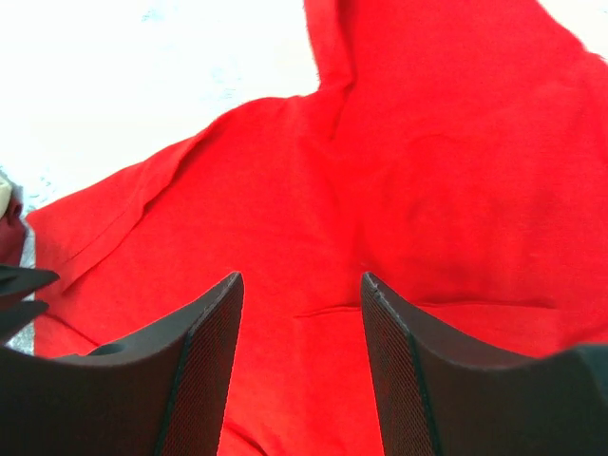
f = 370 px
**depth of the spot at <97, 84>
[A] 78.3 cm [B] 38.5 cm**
[B]

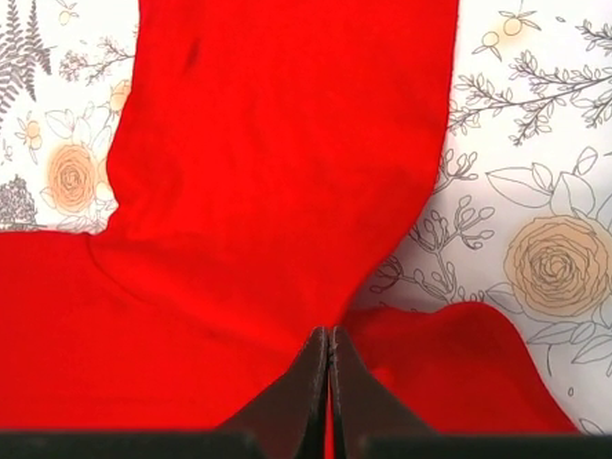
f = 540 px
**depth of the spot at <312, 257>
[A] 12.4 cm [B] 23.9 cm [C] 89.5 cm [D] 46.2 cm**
[B]

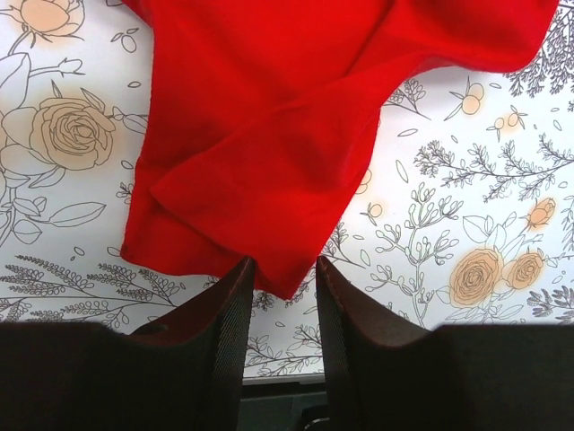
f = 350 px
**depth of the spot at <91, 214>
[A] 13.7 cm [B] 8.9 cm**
[A]

